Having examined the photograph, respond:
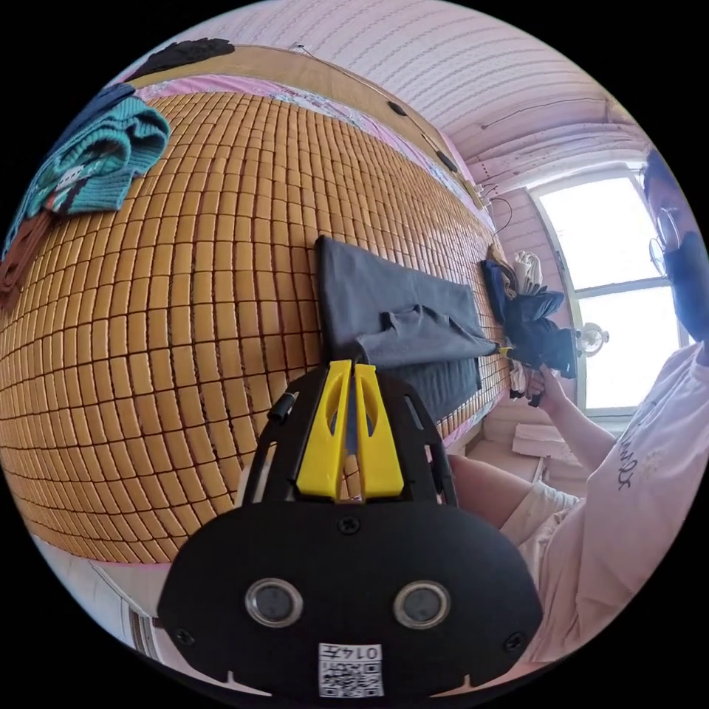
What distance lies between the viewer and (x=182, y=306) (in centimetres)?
16.4

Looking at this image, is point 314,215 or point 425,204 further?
point 425,204

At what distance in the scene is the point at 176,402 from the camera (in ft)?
0.512

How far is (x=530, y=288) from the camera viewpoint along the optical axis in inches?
26.54

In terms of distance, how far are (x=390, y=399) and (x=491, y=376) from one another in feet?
2.269

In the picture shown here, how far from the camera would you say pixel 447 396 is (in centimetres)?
42.8

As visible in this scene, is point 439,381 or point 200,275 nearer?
point 200,275

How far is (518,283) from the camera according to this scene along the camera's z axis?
69.8cm

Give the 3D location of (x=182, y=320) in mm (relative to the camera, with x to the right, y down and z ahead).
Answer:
(-178, -41, 163)

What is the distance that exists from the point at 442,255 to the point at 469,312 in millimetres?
169

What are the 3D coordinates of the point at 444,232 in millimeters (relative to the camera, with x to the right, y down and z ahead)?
(260, -389, 523)

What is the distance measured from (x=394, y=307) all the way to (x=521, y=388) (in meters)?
0.809

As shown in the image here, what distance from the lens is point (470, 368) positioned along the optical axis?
50.7cm

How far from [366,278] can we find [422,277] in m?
0.164

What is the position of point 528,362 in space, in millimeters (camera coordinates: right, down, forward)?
(707, 5, 690)

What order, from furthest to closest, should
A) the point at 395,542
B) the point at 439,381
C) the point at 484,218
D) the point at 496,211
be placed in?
1. the point at 496,211
2. the point at 484,218
3. the point at 439,381
4. the point at 395,542

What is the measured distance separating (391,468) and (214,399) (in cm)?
19.4

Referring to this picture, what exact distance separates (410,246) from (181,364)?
0.455m

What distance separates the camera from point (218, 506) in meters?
0.165

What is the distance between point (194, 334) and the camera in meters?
0.171

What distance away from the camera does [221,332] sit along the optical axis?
0.616ft

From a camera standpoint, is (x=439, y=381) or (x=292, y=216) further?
(x=439, y=381)

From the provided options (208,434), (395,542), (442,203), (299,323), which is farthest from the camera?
(442,203)
